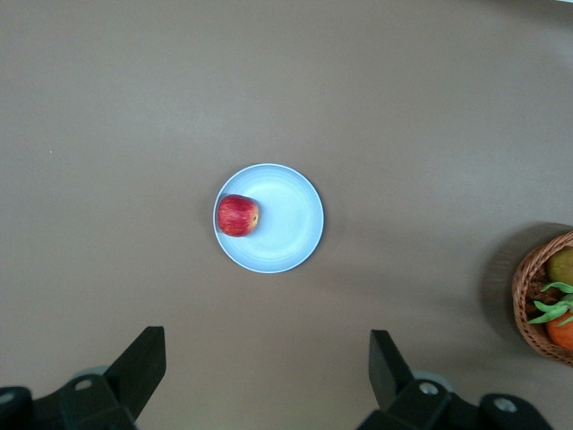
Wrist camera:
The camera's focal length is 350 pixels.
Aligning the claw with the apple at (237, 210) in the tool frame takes 3.0 inches to the left and 1.5 inches up.
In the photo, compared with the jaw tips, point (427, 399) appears lower.
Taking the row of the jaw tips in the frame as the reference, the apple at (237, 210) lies above it.
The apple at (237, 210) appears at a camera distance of 22.6 inches.
